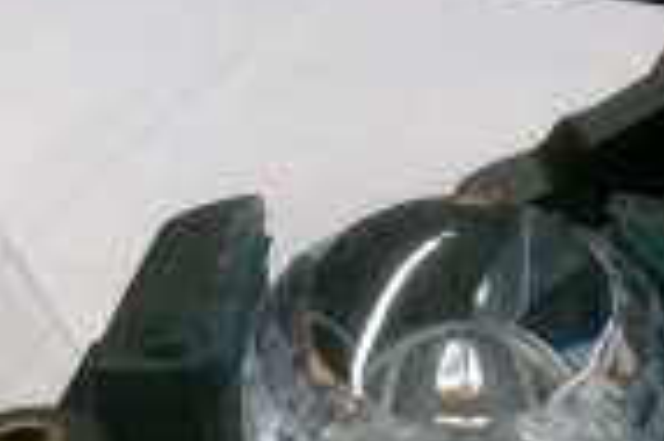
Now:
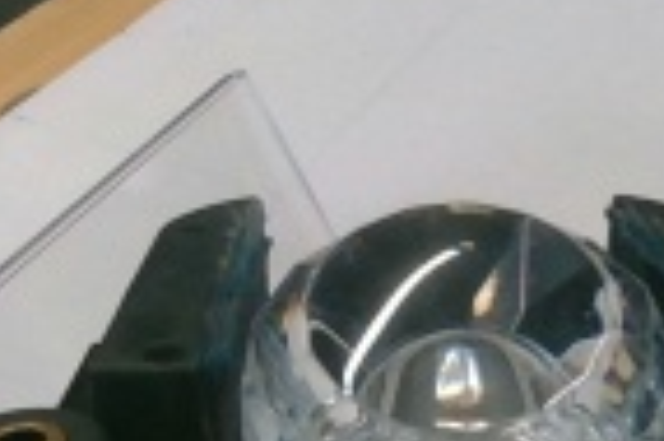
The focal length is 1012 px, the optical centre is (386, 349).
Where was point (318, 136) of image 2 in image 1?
[66, 183]
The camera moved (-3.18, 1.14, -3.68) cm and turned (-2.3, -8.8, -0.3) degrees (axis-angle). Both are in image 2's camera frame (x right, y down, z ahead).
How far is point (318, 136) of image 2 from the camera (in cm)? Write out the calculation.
In image 1: (66, 183)
Lens distortion: small
With the camera's turn undone = (66, 183) rotated by (2.3, 8.8, 0.3) degrees = (230, 146)
Disparity in x = 230 - 318 = -88 px
Pixels from centre = 230 - 386 = -156 px
Depth = (focal length * move right - pixels from centre * move ahead) / disparity = (1012 * (-3.18) - (-156) * (-3.68)) / (-88) = (-3218.16 - 574.08) / (-88) = -3792.24 / (-88) = 43.1 cm
